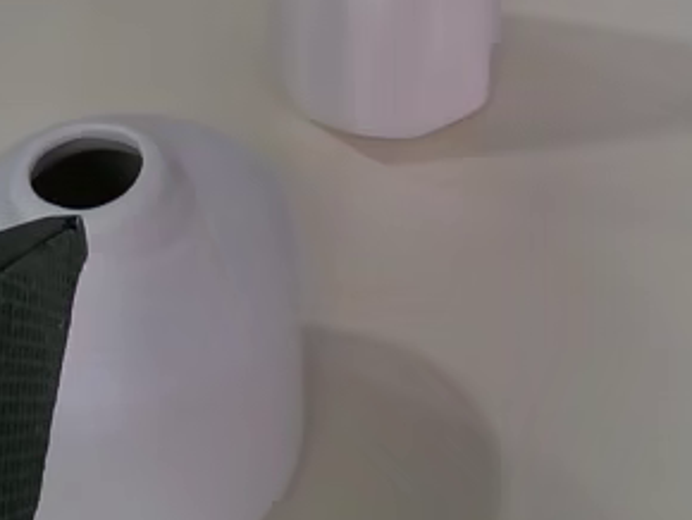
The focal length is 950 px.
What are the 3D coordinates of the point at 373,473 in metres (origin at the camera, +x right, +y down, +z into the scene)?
(0.006, 0.050, 0.231)

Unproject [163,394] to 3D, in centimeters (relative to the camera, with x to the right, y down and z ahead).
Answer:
(-3.2, 2.3, 16.7)

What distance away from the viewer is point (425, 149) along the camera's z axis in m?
0.30

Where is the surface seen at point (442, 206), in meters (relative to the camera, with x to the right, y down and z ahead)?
(0.029, -0.017, 0.284)

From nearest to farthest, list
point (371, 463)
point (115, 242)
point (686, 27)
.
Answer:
point (115, 242) → point (371, 463) → point (686, 27)

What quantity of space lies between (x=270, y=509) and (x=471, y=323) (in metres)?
0.08

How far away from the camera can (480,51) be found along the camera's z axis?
10.95 inches

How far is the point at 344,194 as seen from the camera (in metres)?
0.29

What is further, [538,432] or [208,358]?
[538,432]

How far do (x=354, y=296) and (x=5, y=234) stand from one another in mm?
175

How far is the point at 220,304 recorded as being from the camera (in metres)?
0.17

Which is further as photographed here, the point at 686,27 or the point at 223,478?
the point at 686,27

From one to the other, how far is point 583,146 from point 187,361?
178 millimetres

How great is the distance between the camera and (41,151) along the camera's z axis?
16.1 centimetres

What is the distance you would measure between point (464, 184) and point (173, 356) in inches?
5.78

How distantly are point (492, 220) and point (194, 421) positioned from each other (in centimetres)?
13.6

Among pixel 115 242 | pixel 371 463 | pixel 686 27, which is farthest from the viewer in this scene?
pixel 686 27

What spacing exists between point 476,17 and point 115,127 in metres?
0.14

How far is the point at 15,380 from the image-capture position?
0.273ft

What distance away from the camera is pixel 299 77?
0.29 metres

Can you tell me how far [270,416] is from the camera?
189 millimetres

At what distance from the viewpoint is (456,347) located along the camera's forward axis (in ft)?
0.83
